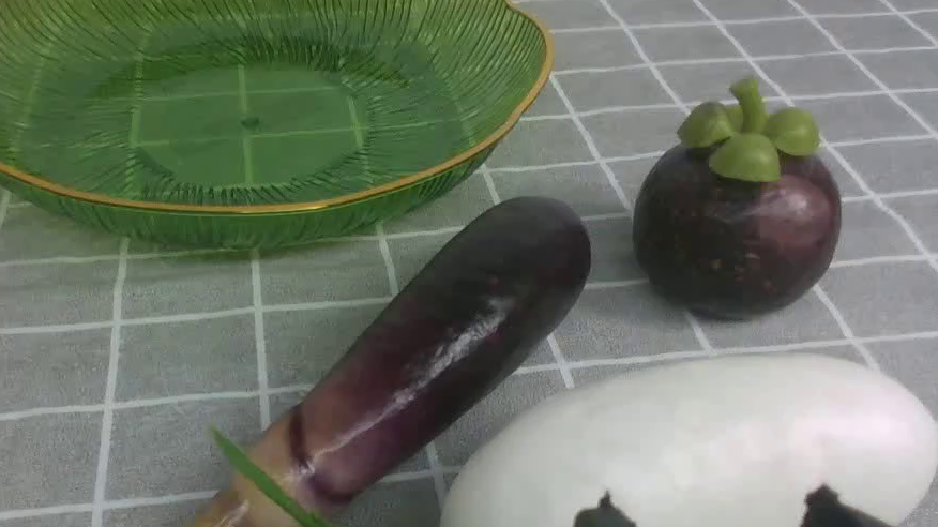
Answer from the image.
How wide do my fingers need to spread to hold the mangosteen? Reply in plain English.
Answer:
I'd put it at 2.4 in.
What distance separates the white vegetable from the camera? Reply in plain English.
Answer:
Roughly 8.5 in.
